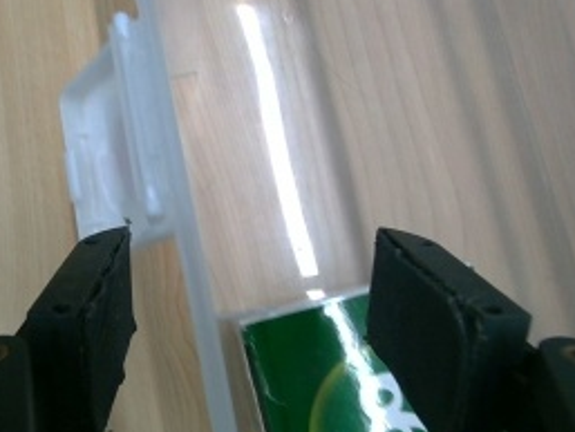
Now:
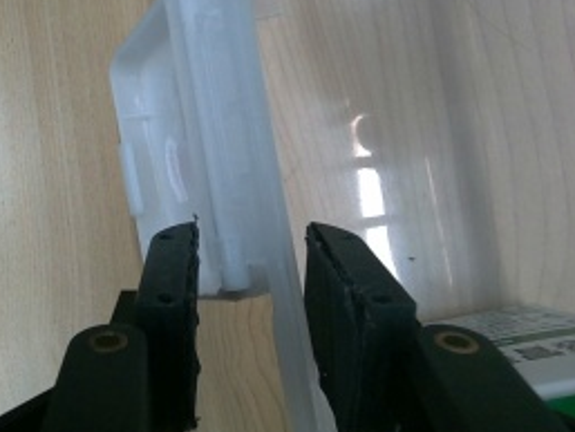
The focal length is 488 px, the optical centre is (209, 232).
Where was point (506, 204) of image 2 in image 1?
[367, 208]
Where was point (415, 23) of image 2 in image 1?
[294, 80]
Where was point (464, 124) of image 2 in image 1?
[333, 150]
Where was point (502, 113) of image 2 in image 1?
[359, 142]
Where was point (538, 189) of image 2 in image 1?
[388, 196]
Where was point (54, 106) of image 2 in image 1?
[22, 138]
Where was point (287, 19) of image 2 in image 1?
[202, 76]
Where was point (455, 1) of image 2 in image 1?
[321, 65]
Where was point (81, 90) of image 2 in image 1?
[44, 126]
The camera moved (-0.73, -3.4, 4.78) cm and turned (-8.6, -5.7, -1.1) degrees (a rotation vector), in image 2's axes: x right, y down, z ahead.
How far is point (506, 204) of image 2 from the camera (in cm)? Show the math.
Match in image 1: (367, 208)
Lens distortion: small
Corrected for the turn = (367, 208) rotated by (8.6, 5.7, 1.1) degrees = (428, 135)
Shift in x = 428 - 506 = -78 px
Pixels from centre = 428 - 209 = 219 px
Depth = (focal length * move right - pixels from centre * move ahead) / shift = (488 * (-0.73) - 219 * 4.78) / (-78) = (-356.24 - 1046.82) / (-78) = -1403.06 / (-78) = 18.0 cm
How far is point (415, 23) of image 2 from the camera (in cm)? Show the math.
Match in image 1: (294, 80)
Lens distortion: small
Corrected for the turn = (294, 80) rotated by (8.6, 5.7, 1.1) degrees = (356, -8)
Shift in x = 356 - 415 = -59 px
Pixels from centre = 356 - 209 = 147 px
Depth = (focal length * move right - pixels from centre * move ahead) / shift = (488 * (-0.73) - 147 * 4.78) / (-59) = (-356.24 - 702.66) / (-59) = -1058.9 / (-59) = 17.9 cm
